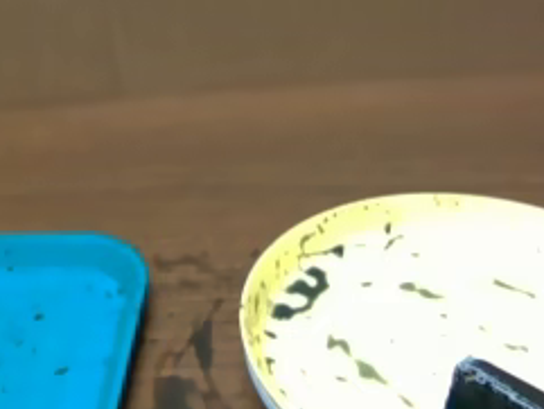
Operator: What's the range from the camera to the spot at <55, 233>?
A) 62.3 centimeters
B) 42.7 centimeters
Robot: B
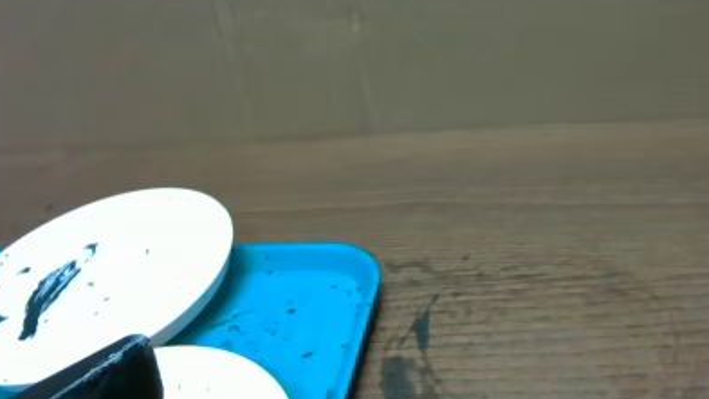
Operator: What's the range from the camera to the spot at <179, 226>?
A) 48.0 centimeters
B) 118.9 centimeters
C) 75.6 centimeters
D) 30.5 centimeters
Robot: A
